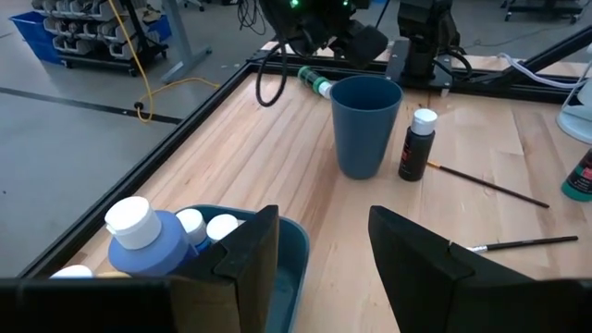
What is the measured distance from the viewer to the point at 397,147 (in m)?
0.47

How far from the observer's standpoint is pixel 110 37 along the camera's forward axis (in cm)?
245.7

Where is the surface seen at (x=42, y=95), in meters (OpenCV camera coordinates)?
(-2.194, -0.628, 2.535)

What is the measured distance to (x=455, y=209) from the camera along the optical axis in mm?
373

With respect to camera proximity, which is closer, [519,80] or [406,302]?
[406,302]

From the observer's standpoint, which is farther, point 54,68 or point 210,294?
point 54,68

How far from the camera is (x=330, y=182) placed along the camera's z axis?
16.60 inches

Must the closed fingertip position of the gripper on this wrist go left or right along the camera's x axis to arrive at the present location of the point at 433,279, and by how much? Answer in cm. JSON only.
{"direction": "right", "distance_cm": 1.9}

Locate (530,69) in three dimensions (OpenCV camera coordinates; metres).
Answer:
(0.392, -0.168, 0.500)

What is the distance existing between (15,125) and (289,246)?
2882 millimetres

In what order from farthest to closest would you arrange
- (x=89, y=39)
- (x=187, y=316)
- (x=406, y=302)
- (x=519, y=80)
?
(x=89, y=39) > (x=519, y=80) > (x=406, y=302) > (x=187, y=316)

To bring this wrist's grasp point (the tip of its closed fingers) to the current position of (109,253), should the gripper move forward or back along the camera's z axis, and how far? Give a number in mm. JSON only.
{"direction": "forward", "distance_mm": 86}

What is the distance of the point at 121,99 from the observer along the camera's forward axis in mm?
2398

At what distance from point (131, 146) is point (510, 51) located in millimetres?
3110

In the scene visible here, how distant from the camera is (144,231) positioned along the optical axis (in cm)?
18.8

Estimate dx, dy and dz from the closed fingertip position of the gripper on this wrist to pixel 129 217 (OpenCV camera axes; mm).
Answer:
(-114, 11, 73)

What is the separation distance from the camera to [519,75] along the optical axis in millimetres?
514

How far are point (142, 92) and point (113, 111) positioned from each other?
0.962ft

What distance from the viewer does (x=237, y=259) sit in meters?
0.07

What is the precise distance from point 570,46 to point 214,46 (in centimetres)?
310.4

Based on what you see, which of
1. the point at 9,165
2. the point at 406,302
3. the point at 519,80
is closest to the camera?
the point at 406,302

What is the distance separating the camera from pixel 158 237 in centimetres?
19.9

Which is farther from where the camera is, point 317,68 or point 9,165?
point 9,165

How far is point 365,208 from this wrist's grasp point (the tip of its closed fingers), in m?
0.29

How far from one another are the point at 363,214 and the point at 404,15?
36.3 cm

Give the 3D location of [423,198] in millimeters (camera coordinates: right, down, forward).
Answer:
(162, 38, 389)

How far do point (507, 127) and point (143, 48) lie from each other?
9.860 ft
